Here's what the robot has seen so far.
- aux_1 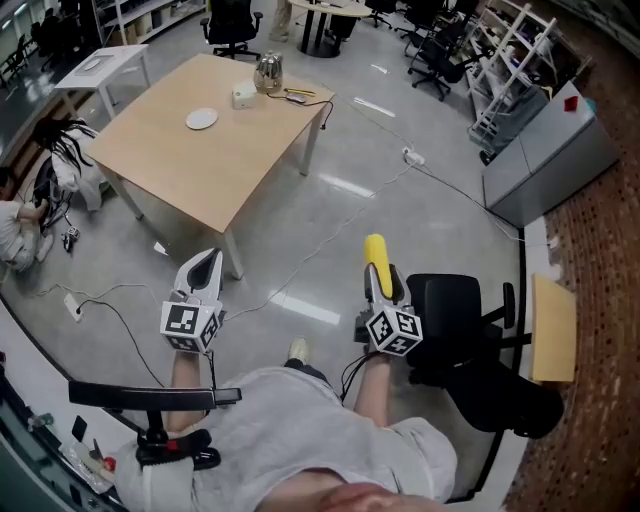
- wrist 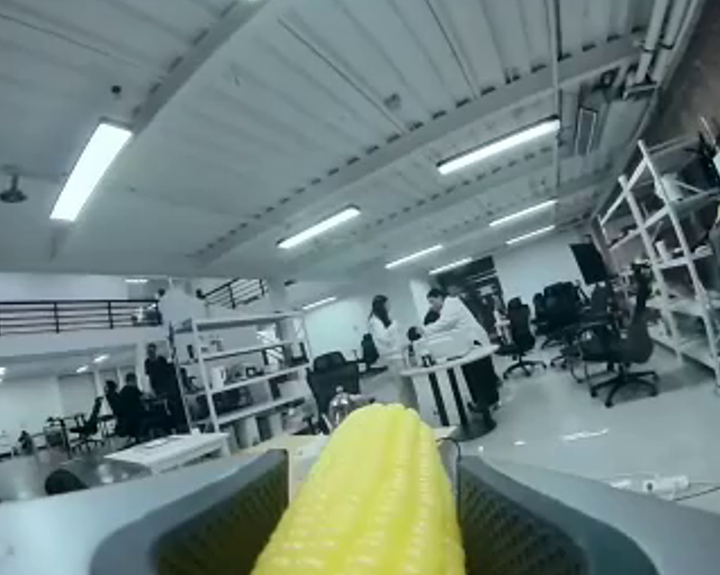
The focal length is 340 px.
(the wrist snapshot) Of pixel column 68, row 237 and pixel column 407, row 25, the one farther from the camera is pixel column 68, row 237.
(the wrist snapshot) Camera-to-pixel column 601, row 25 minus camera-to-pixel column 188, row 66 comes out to 0.31 metres.
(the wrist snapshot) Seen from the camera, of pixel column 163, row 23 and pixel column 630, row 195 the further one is pixel column 630, row 195.
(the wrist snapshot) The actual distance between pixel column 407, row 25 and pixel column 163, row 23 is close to 1.39 metres.
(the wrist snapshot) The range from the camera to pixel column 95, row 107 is 1.67 metres.
